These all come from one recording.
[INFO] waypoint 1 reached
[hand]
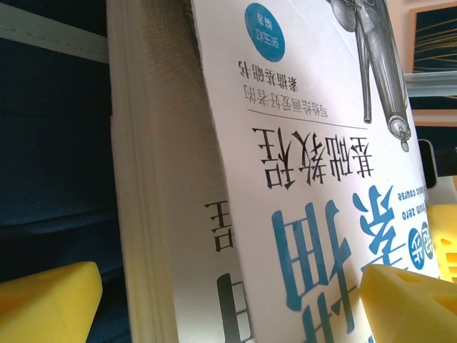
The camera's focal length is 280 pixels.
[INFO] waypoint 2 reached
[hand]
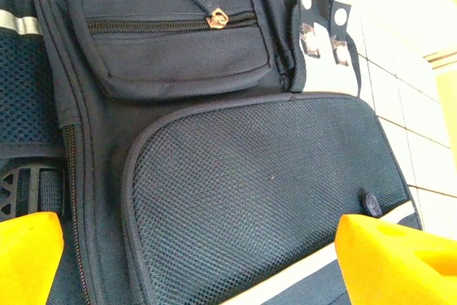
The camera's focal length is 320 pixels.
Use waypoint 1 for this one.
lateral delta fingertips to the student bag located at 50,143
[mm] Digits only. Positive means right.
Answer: -63
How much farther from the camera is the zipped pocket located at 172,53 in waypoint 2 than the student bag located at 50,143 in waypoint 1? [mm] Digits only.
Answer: 97
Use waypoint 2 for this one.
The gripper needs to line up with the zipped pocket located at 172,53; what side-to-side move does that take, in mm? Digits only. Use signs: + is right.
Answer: -16
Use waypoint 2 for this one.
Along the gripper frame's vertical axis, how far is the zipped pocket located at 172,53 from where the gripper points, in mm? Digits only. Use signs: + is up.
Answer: 18
